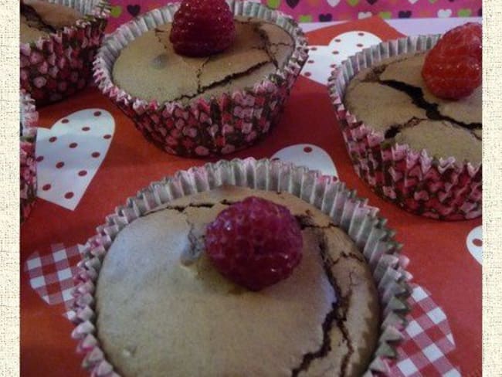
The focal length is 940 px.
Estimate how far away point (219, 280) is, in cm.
22.8
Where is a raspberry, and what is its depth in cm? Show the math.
Position in the image: (254, 242)
Edges: (205, 239), (301, 246)
Size in pixels = sqrt((301 - 205)^2 + (246 - 239)^2) = 96 px
Actual size ≈ 2.2 cm
Distance from the camera = focal length * actual size / size in pixels = 940 * 2.2 / 96 = 21.5 cm
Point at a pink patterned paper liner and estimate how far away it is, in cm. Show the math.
Position in the image: (399, 159)
Edges: (345, 60), (450, 219)
Size in pixels = sqrt((450 - 345)^2 + (219 - 60)^2) = 191 px
Actual size ≈ 5.7 cm
Distance from the camera = focal length * actual size / size in pixels = 940 * 5.7 / 191 = 28.1 cm
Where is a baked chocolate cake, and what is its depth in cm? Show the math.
Position in the image: (204, 73)
Edges: (113, 77), (293, 48)
Size in pixels = sqrt((293 - 113)^2 + (77 - 48)^2) = 182 px
Actual size ≈ 5.9 cm
Distance from the camera = focal length * actual size / size in pixels = 940 * 5.9 / 182 = 30.5 cm
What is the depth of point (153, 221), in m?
0.249
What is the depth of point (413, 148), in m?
0.275
